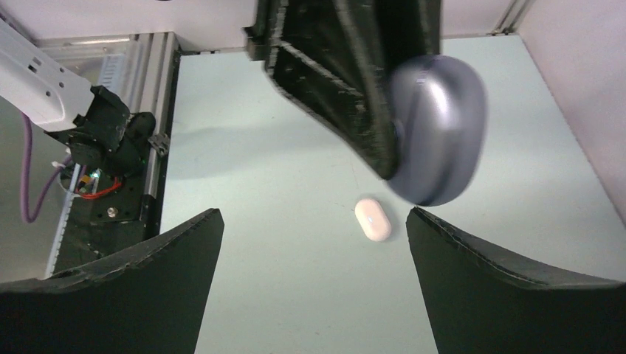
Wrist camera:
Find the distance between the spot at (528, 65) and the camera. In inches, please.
The spot at (528, 65) sits about 24.8 in away.
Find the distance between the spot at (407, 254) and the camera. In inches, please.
The spot at (407, 254) sits about 18.0 in away.
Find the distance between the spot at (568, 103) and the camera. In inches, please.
The spot at (568, 103) sits about 22.5 in away.
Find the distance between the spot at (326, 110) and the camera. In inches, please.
The spot at (326, 110) sits about 5.9 in away.
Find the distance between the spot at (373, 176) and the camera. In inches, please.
The spot at (373, 176) sits about 20.2 in away.
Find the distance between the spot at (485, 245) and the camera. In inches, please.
The spot at (485, 245) sits about 3.9 in away.
